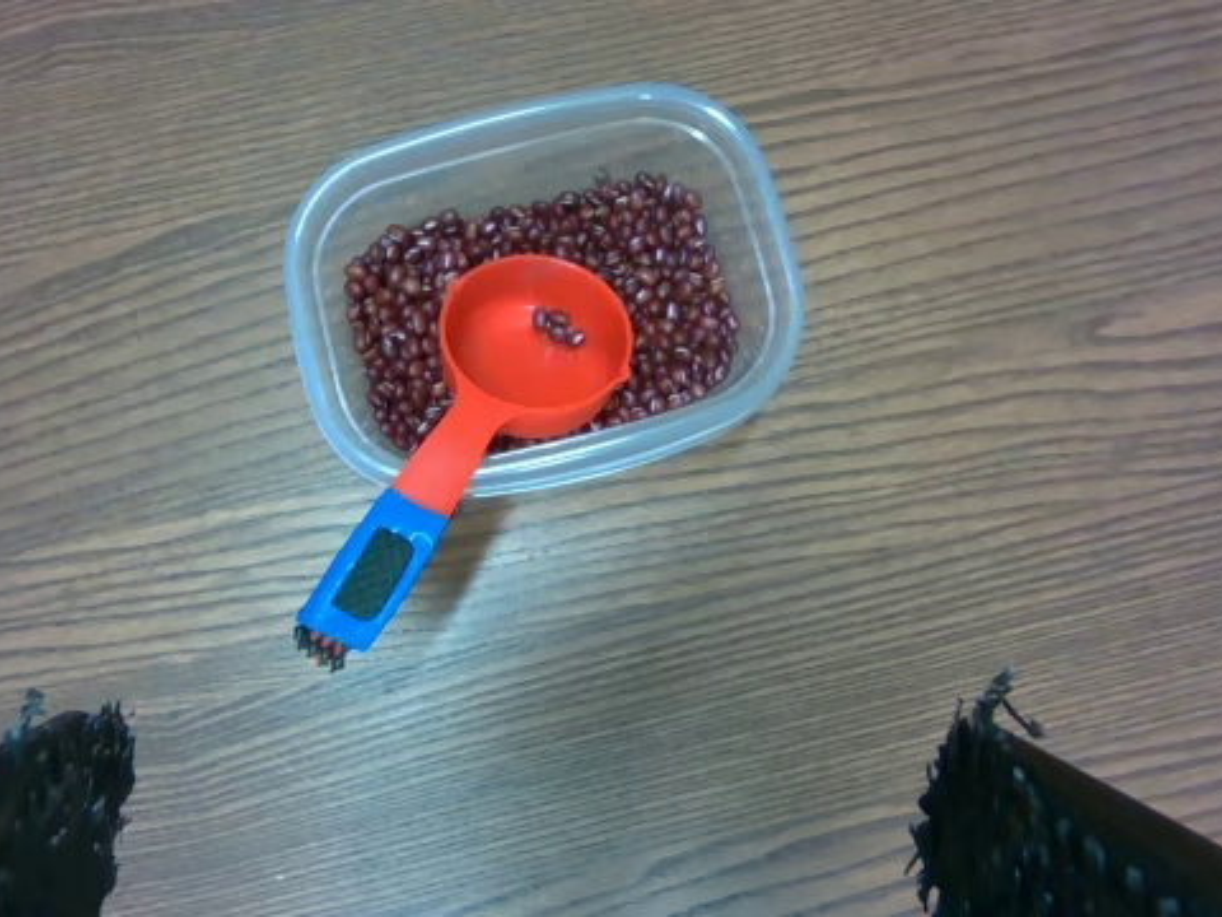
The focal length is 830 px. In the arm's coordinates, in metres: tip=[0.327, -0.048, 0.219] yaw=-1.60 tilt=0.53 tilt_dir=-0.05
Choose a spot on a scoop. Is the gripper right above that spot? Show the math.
Scoop: at (530, 383)
Going straight down, the gripper lands at: (534, 605)
Error right in the image ≈ -0.001 m
Error up in the image ≈ 0.078 m
Image right, in the arm's axes = (cos(yaw), sin(yaw)) = (cos(-1.60), sin(-1.60)) = (-0.029, -1.000)
Image up, in the arm's axes = (-sin(yaw), cos(yaw)) = (1.000, -0.029)
Move = error right · image right + error up · image up = -0.001 · (-0.029, -1.000) + 0.078 · (1.000, -0.029) = (0.078, -0.001) m
Target = tip + move = (0.327, -0.048) + (0.078, -0.001) = (0.405, -0.049) m
Distance to move = √(0.078² + (-0.001)²) = 0.078 m
Lined up (within 0.02 m)? 0.078 ≥ 0.02, so no
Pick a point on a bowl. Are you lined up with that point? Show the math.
Bowl: at (520, 154)
Going straight down, the gripper lands at: (534, 605)
Error right in the image ≈ -0.006 m
Error up in the image ≈ 0.155 m
Image right, in the arm's axes = (cos(yaw), sin(yaw)) = (cos(-1.60), sin(-1.60)) = (-0.029, -1.000)
Image up, in the arm's axes = (-sin(yaw), cos(yaw)) = (1.000, -0.029)
Move = error right · image right + error up · image up = -0.006 · (-0.029, -1.000) + 0.155 · (1.000, -0.029) = (0.155, 0.002) m
Target = tip + move = (0.327, -0.048) + (0.155, 0.002) = (0.482, -0.046) m
Distance to move = √(0.155² + 0.002²) = 0.155 m
Lined up (within 0.02 m)? 0.155 ≥ 0.02, so no
